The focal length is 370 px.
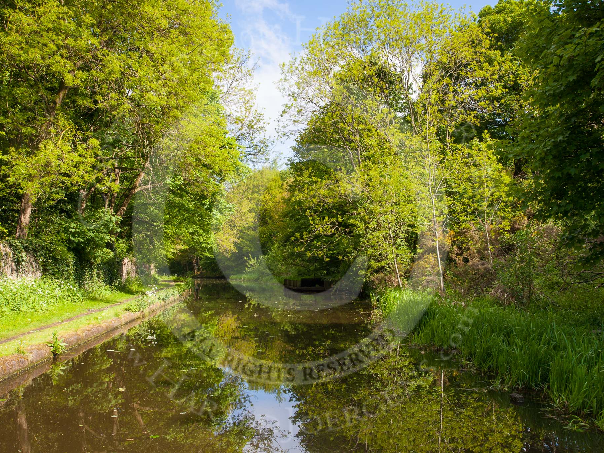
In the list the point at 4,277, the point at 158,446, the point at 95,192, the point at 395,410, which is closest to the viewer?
the point at 158,446

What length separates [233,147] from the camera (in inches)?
665

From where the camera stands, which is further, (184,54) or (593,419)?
(184,54)

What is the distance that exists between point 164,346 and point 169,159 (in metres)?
7.63

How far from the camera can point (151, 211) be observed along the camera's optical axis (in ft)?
57.8

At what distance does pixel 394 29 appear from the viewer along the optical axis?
11789 millimetres

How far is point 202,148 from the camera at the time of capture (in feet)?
44.2

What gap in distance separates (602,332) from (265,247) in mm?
32890

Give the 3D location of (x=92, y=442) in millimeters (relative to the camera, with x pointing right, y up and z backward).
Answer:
(-2191, -2254, -3841)

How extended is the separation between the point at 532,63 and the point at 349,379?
6.07 m

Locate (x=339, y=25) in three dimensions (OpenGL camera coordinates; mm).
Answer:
(1279, 6930, -12928)

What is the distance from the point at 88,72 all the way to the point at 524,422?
45.8 ft

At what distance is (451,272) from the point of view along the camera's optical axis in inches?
521

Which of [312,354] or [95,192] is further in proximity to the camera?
[95,192]

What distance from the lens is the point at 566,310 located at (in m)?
7.08

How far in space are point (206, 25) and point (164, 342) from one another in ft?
35.2

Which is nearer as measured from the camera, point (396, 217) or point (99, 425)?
point (99, 425)

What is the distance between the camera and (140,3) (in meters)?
11.8

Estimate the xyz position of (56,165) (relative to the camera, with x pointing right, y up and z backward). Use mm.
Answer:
(-6694, 1663, -9979)

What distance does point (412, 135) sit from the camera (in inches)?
504

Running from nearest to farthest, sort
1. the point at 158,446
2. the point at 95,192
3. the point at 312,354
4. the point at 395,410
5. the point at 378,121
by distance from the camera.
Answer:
the point at 158,446 → the point at 395,410 → the point at 312,354 → the point at 378,121 → the point at 95,192

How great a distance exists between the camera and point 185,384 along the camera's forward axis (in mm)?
5802

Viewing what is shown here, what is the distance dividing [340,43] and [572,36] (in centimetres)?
861
